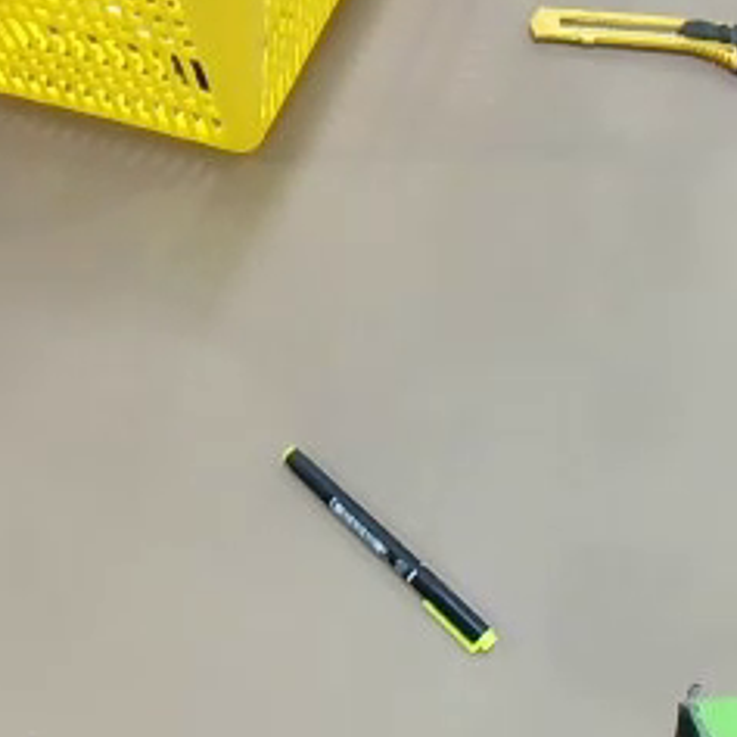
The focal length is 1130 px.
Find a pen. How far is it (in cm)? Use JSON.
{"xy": [471, 632], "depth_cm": 49.5}
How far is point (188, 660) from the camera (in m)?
0.505
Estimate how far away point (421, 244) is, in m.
0.590
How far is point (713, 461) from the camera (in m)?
0.525
